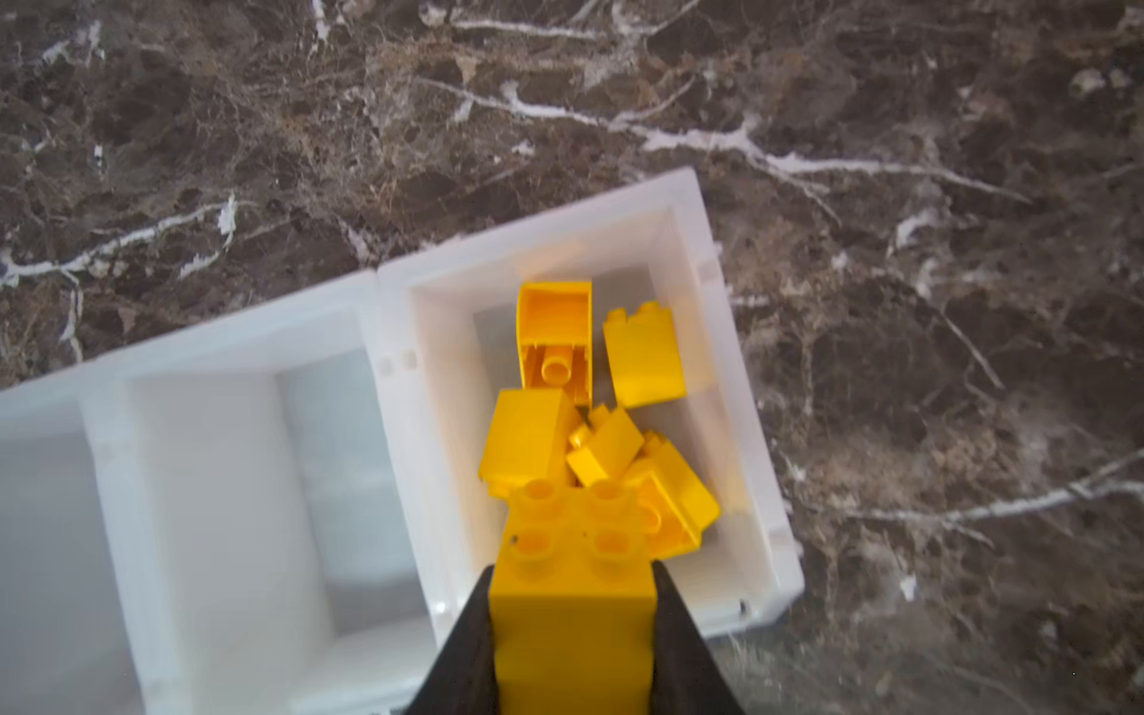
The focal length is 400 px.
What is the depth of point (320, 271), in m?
0.23
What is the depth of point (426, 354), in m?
0.15
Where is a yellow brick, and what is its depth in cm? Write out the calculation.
Location: (574, 587)
Edge pixels: (489, 597), (656, 597)
Size in pixels = 656 − 489 = 167 px
Actual size ≈ 3.0 cm
Distance from the camera = focal length × actual size ÷ size in pixels = 400 × 3.0 ÷ 167 = 7.2 cm
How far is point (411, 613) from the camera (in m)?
0.22
